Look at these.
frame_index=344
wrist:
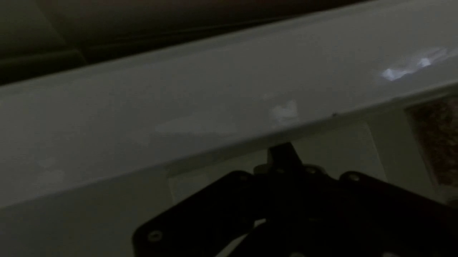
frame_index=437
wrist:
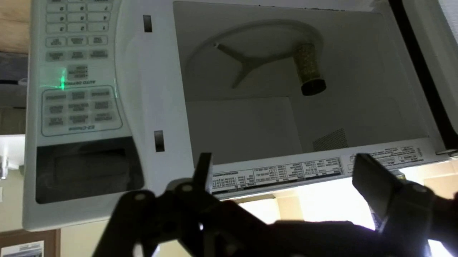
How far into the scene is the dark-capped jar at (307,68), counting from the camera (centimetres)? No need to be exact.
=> 48 cm.
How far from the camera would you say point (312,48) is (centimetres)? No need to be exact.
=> 50 cm.
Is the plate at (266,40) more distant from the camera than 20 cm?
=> Yes.
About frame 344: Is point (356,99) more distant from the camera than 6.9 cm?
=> Yes.
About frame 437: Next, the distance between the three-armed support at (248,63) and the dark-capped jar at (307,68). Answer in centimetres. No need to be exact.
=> 12 cm.
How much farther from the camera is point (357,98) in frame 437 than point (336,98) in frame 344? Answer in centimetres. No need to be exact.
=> 44 cm.
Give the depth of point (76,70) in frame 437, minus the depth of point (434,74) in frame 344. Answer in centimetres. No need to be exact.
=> 17 cm.
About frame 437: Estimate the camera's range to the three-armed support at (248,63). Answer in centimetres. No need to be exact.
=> 54 cm.
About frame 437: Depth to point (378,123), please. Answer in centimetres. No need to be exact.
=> 49 cm.
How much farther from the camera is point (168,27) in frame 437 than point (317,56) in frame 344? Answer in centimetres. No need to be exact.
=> 23 cm.
